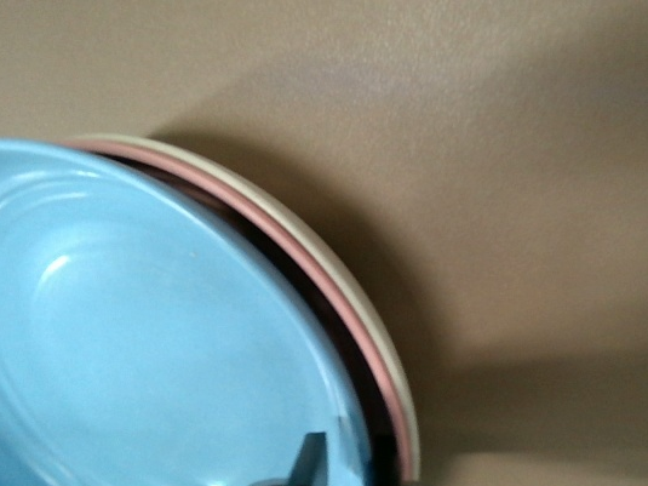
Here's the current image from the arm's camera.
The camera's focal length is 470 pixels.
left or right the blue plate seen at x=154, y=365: Left
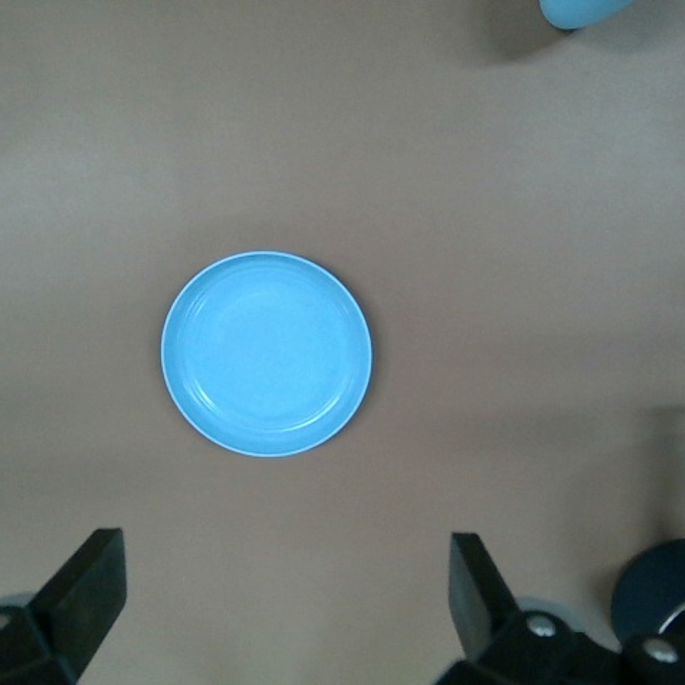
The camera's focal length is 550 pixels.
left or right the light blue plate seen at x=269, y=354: Left
